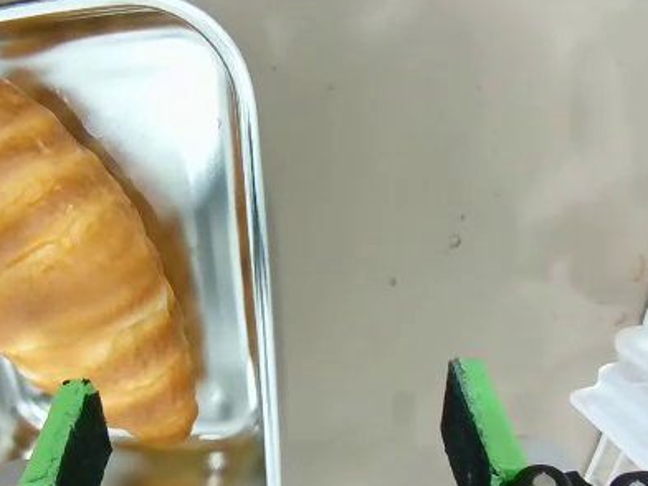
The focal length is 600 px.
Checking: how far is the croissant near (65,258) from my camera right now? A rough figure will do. Approximately 16 cm
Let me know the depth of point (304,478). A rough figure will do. Approximately 25 cm
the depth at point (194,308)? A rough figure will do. Approximately 21 cm
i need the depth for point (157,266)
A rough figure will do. Approximately 19 cm
